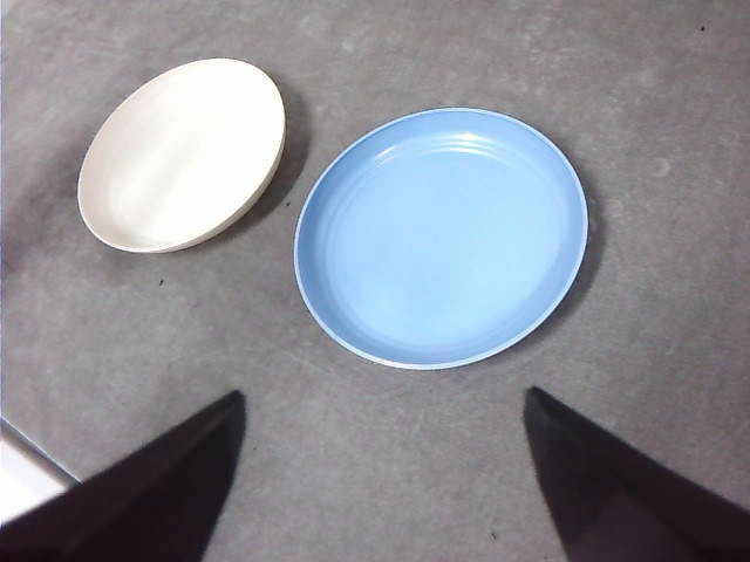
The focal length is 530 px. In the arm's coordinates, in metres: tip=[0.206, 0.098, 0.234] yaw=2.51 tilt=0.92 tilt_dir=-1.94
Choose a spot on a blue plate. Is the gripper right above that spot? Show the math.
Blue plate: at (440, 237)
Spot straight below the gripper: (501, 505)
Offset right in the picture: about -0.024 m
Offset up in the picture: about 0.176 m
Picture right, in the arm's axes = (cos(yaw), sin(yaw)) = (cos(2.51), sin(2.51)) = (-0.807, 0.590)
Picture up, in the arm's axes = (-sin(yaw), cos(yaw)) = (-0.590, -0.807)
Move = offset right * picture right + offset up * picture up = -0.024 * (-0.807, 0.590) + 0.176 * (-0.590, -0.807) = (-0.084, -0.156) m
Goal = tip + move = (0.206, 0.098) + (-0.084, -0.156) = (0.122, -0.058) m
Length of the move = sqrt((-0.084)^2 + (-0.156)^2) = 0.177 m
Lined up (within 0.02 m)? 0.177 >= 0.02, so no
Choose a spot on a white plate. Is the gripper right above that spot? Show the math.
White plate: at (182, 152)
Spot straight below the gripper: (501, 505)
Offset right in the picture: about -0.253 m
Offset up in the picture: about 0.299 m
Picture right, in the arm's axes = (cos(yaw), sin(yaw)) = (cos(2.51), sin(2.51)) = (-0.807, 0.590)
Picture up, in the arm's axes = (-sin(yaw), cos(yaw)) = (-0.590, -0.807)
Move = offset right * picture right + offset up * picture up = -0.253 * (-0.807, 0.590) + 0.299 * (-0.590, -0.807) = (0.028, -0.391) m
Goal = tip + move = (0.206, 0.098) + (0.028, -0.391) = (0.234, -0.293) m
Length of the move = sqrt(0.028^2 + (-0.391)^2) = 0.392 m
Lined up (within 0.02 m)? 0.392 >= 0.02, so no
